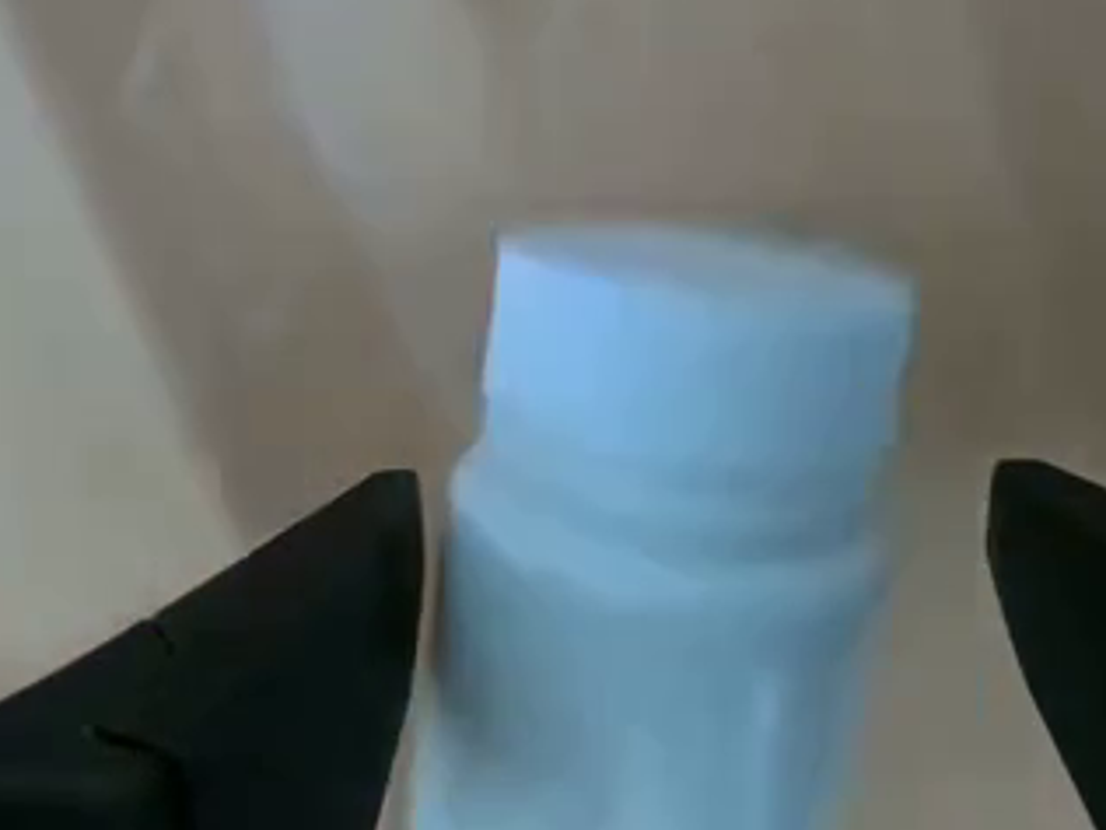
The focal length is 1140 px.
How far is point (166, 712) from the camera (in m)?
0.06
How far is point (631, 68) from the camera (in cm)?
11.4
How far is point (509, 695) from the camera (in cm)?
9.4
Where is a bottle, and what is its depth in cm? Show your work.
Position in the image: (666, 548)
Edge pixels: (447, 562), (878, 614)
Size in the image = √((878 - 447)² + (614 - 562)²) = 434 px
Physical size ≈ 3.7 cm
Depth = focal length × physical size / size in the image = 1140 × 3.7 / 434 = 9.7 cm
